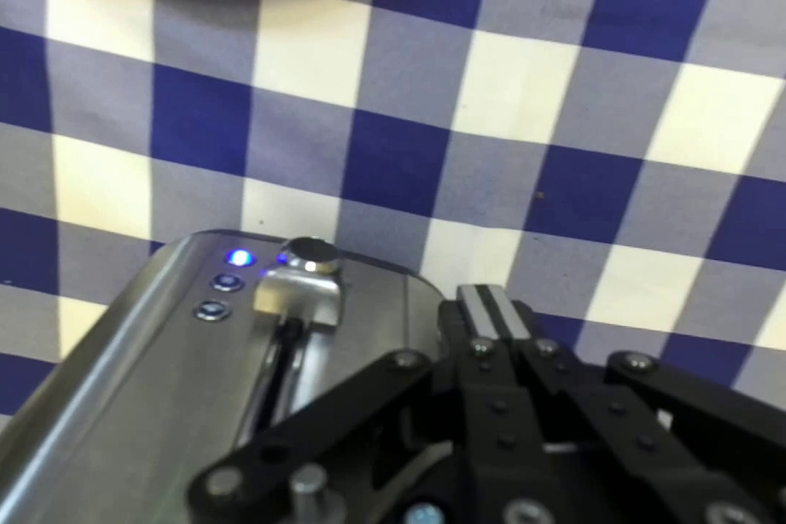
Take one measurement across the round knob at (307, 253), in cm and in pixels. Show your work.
Real size ≈ 2.5 cm
Edges: (281, 247), (340, 261)
Size in the image = √((340 − 281)² + (261 − 247)²) = 61 px
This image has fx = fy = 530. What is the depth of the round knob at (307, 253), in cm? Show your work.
Depth = focal length × real size ÷ size in the image = 530 × 2.5 ÷ 61 = 21.7 cm
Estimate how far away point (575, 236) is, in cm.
25.0
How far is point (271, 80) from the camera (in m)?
0.229
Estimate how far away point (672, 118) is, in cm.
22.8
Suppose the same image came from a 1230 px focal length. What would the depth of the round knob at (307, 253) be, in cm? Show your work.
Depth = focal length × real size ÷ size in the image = 1230 × 2.5 ÷ 61 = 50.4 cm
